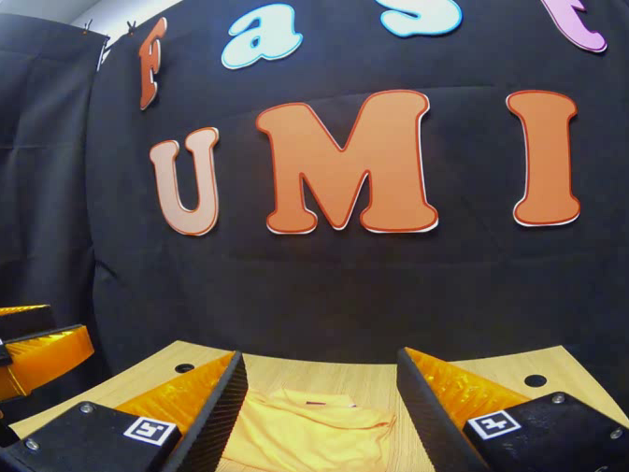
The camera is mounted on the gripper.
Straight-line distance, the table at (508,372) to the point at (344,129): 72 centimeters.
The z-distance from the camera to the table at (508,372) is 51 centimeters.
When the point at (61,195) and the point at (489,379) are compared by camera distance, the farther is the point at (61,195).
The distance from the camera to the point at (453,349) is 61 centimeters.
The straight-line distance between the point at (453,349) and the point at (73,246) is 112 centimeters.
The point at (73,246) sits 71 centimeters from the camera.
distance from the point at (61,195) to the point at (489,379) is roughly 128 centimeters
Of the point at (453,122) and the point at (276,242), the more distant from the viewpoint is the point at (276,242).
